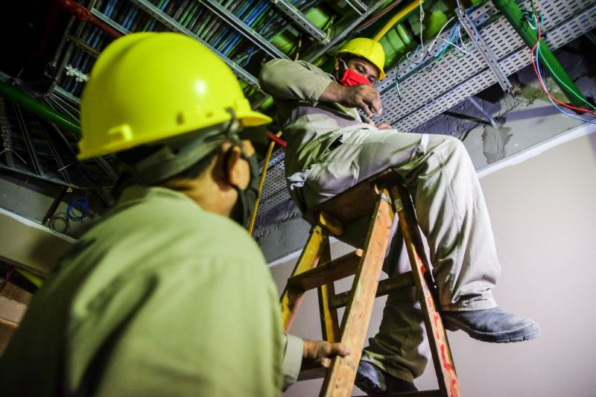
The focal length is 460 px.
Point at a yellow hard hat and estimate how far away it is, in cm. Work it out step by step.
Position in the image: (157, 94)
Endpoints: (81, 106), (238, 82)
Size in the image = √((238 - 81)² + (106 - 82)²) = 159 px
Physical size ≈ 26.8 cm
Depth = focal length × physical size / size in the image = 460 × 26.8 / 159 = 77.5 cm
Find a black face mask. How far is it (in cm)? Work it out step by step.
Position in the image: (246, 193)
Endpoints: (243, 226), (249, 156)
Size in the image = √((249 - 243)² + (226 - 156)²) = 70 px
Physical size ≈ 12.4 cm
Depth = focal length × physical size / size in the image = 460 × 12.4 / 70 = 81.5 cm
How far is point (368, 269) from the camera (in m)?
1.058
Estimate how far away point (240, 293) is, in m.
0.532
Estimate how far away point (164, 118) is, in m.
0.757
